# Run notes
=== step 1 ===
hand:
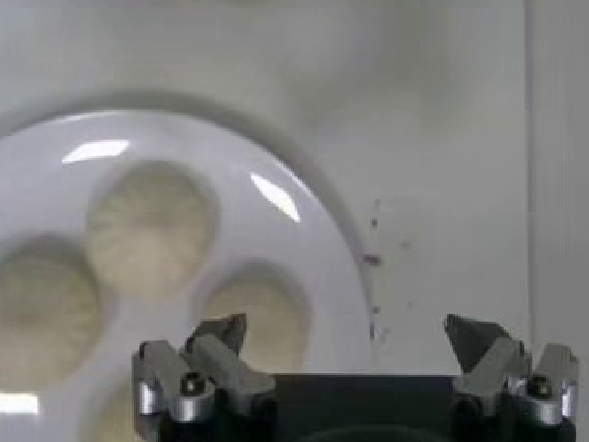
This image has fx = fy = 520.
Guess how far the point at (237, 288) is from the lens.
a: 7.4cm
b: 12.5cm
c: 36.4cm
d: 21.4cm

c

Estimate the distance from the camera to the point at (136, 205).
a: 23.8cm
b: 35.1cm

b

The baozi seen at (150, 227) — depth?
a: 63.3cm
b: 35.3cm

b

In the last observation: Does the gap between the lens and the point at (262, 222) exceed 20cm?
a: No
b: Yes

b

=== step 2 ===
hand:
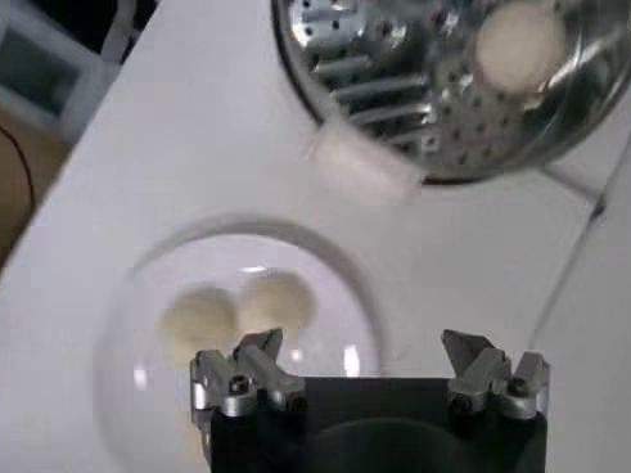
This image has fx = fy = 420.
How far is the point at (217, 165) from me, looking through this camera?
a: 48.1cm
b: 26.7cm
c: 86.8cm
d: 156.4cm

a

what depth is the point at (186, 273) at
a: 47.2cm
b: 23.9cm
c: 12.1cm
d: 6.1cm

a

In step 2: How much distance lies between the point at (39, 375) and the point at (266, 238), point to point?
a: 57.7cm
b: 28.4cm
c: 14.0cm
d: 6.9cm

b

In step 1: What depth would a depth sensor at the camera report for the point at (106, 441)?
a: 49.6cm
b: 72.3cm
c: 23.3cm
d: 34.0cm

d

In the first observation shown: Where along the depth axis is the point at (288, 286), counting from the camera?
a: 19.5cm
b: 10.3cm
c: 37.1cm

c

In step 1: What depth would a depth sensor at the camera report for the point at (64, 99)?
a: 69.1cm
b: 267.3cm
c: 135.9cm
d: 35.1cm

d

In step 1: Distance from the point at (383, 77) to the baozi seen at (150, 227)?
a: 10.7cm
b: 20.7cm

b

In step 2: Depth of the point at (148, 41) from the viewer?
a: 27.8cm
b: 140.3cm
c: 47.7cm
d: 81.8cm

c

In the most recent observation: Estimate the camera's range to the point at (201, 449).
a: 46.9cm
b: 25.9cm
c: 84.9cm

a

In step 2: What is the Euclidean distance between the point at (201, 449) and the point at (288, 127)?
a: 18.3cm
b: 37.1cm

b

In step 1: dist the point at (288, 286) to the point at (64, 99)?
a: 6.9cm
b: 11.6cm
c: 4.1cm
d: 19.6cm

d

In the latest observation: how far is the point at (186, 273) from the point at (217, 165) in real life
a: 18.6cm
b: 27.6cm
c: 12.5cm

c

